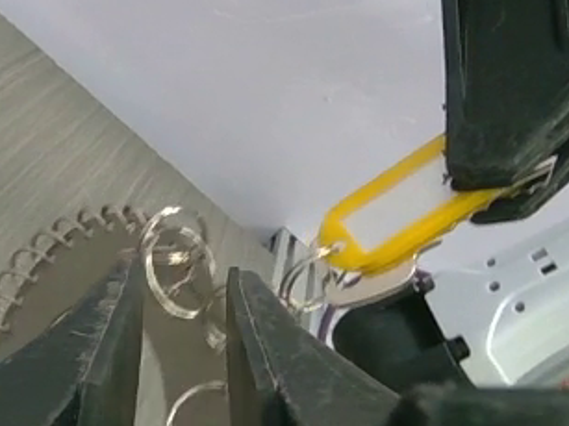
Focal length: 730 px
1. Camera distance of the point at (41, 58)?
roughly 64.0 centimetres
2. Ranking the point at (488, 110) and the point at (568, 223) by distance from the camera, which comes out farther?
the point at (568, 223)
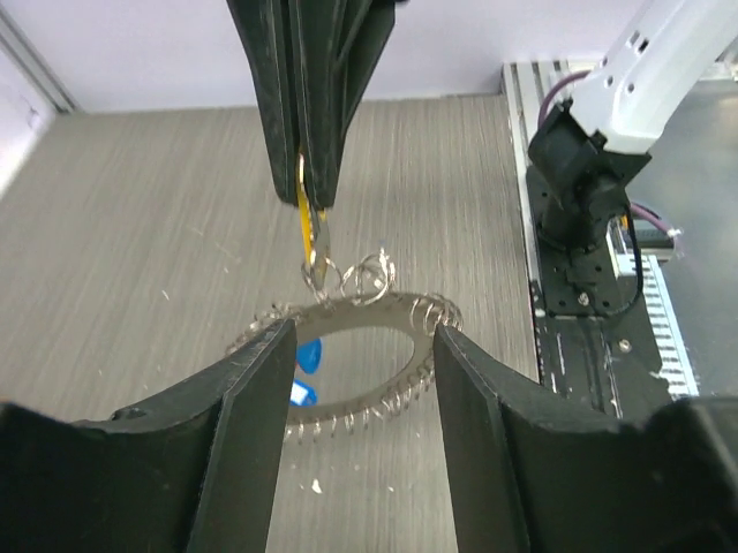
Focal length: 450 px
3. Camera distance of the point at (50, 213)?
roughly 60.4 centimetres
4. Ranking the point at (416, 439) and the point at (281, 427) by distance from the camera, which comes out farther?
the point at (416, 439)
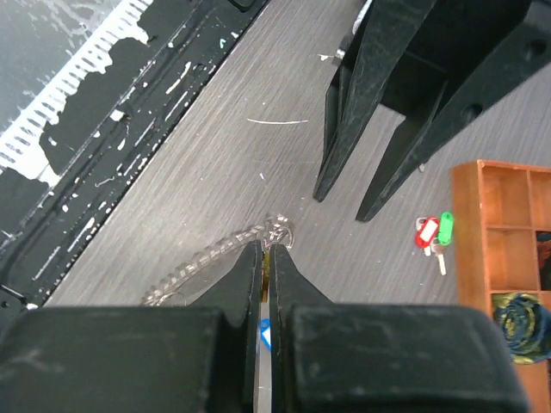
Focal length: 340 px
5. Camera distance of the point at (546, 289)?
roughly 44.7 centimetres
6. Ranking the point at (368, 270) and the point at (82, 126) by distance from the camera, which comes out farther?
the point at (368, 270)
